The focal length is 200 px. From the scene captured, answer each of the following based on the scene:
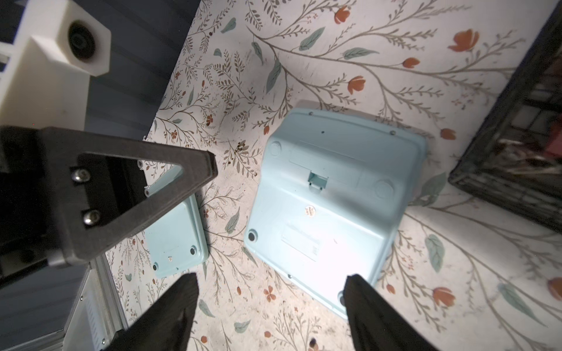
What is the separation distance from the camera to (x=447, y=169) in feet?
0.468

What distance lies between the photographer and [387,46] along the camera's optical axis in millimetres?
171

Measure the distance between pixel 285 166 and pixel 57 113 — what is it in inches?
5.86

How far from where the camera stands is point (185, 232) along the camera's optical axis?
252mm

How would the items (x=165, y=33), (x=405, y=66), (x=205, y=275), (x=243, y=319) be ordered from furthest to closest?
(x=165, y=33)
(x=205, y=275)
(x=243, y=319)
(x=405, y=66)

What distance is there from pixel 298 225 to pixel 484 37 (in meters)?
0.179

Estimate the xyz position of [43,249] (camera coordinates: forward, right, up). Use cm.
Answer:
(8.7, -11.0, -3.2)

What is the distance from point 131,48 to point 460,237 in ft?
1.598

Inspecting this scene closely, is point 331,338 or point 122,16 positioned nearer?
point 331,338

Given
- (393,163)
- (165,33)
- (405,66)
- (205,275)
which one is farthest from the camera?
(165,33)

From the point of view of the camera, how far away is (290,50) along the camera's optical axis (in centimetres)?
22.2

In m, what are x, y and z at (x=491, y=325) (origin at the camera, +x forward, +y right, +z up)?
(0.125, 0.125, -0.083)

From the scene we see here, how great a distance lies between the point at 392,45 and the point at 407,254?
0.517 feet

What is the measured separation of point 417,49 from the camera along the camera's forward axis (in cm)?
15.9

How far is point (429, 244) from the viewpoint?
143 millimetres

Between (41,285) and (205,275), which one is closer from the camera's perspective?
(205,275)

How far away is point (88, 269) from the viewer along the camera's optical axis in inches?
17.66

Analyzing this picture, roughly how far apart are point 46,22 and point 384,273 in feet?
0.826

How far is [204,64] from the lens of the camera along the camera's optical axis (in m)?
0.305

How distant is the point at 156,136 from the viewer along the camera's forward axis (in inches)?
14.05

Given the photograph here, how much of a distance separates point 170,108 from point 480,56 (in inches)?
15.52

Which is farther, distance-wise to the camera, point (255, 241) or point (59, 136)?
point (255, 241)

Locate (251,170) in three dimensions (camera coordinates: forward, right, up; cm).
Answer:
(23.3, -3.5, 0.5)
